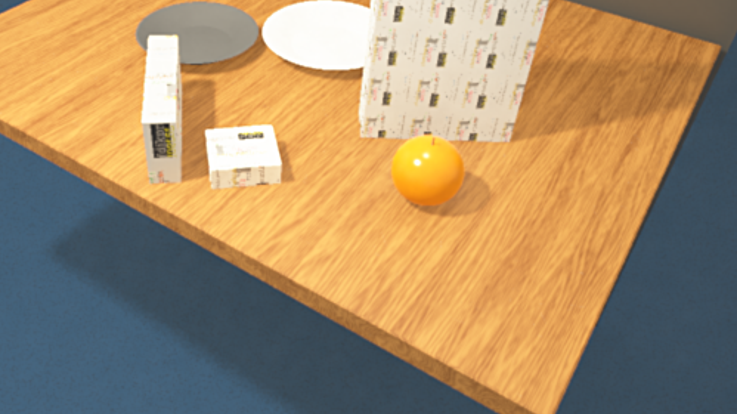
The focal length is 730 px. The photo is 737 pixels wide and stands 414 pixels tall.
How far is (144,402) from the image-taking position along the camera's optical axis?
4.430 ft

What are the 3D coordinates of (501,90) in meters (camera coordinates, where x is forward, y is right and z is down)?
(0.859, 0.153, -0.135)

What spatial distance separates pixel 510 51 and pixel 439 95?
3.66 inches

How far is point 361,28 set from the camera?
42.23 inches

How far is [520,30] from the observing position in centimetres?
80.5

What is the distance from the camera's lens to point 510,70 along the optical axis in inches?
33.09

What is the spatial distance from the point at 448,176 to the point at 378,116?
14.5 cm

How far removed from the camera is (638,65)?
1.075m

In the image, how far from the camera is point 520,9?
0.788 m

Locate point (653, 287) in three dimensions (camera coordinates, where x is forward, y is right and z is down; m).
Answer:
(1.708, 0.624, 0.174)

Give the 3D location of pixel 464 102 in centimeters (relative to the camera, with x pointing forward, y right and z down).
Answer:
(86.7, 11.2, -12.3)

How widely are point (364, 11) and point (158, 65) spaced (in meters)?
0.383

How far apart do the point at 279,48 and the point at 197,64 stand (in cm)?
11.8

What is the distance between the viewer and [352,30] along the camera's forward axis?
3.524 ft

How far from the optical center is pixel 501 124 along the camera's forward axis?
894 mm

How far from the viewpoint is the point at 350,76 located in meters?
0.991
